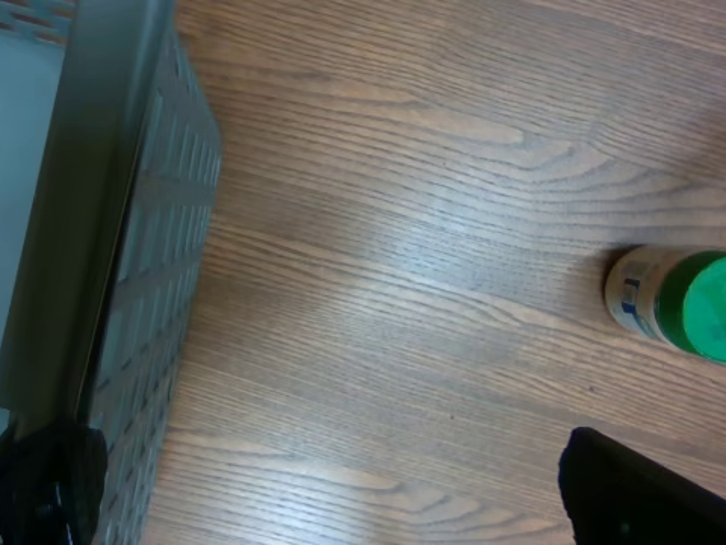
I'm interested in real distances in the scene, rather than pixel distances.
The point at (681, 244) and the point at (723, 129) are 8.9 centimeters apart.
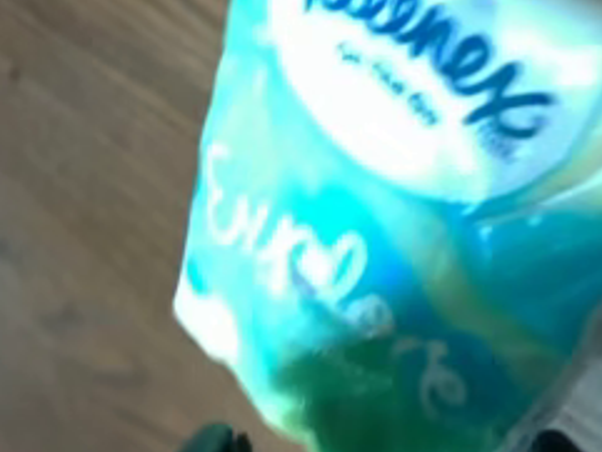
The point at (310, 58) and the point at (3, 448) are 30.6 centimeters apart.
